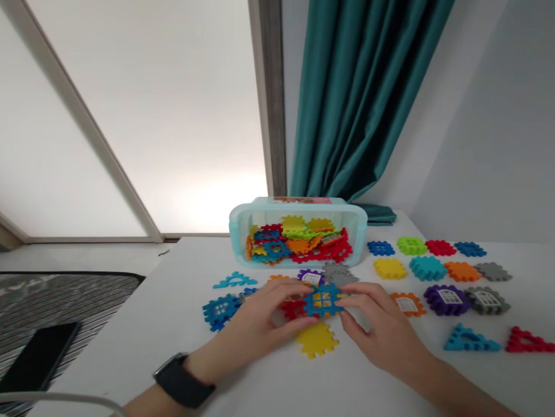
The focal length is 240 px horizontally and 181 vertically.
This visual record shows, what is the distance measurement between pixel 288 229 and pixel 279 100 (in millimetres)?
680

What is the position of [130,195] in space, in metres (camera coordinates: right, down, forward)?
(-0.782, -0.090, 1.396)

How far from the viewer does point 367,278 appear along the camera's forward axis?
433mm

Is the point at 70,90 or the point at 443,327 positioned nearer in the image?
the point at 443,327

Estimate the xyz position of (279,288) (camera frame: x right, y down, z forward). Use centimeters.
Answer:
(0.3, 13.2, 29.0)

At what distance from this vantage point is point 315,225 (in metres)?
0.515

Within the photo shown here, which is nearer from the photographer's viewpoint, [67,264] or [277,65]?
[277,65]

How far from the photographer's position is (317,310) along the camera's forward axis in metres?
0.372

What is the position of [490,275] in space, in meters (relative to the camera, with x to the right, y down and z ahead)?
(0.417, 0.176, 0.407)

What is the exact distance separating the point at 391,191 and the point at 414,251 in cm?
74.5

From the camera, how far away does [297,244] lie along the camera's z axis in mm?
508

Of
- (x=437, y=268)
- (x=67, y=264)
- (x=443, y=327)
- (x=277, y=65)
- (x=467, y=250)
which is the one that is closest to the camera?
(x=443, y=327)

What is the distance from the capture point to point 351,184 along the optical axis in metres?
0.922

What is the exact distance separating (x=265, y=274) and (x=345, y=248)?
0.568 feet

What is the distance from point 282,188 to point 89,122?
843mm

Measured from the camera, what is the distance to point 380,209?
3.759 feet

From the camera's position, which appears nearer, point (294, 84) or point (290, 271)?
point (290, 271)

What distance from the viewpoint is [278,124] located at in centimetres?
93.4

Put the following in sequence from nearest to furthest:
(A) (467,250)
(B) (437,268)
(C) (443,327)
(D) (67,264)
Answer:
(C) (443,327) → (B) (437,268) → (A) (467,250) → (D) (67,264)

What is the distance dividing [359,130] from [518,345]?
0.823 m

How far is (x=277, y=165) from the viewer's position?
3.492 ft

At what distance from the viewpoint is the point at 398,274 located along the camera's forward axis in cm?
41.0

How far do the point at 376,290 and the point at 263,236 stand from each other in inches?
11.17
